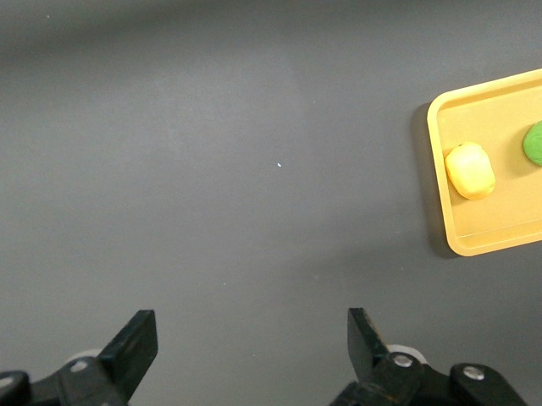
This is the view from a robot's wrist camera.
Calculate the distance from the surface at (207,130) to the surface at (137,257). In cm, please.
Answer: 24.8 cm
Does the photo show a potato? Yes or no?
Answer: Yes
